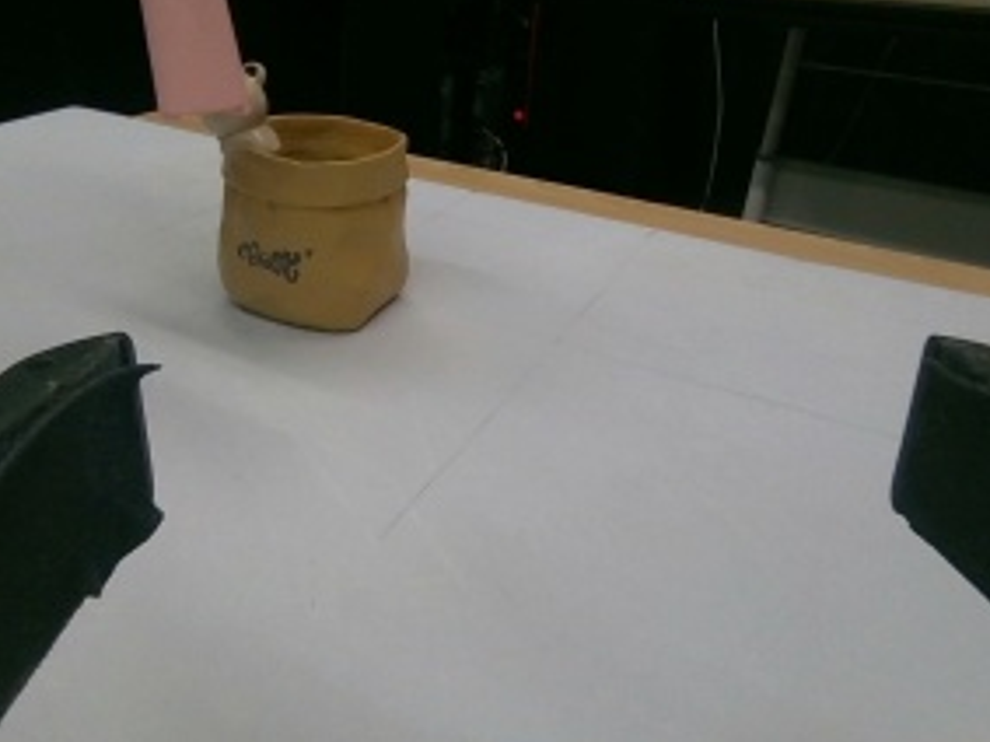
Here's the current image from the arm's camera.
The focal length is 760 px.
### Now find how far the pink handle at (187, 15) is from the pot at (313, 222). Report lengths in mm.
Roughly 87 mm.

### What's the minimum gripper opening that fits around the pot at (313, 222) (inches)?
Just about 3.0 in.

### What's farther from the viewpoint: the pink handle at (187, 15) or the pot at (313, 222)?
Farther: the pot

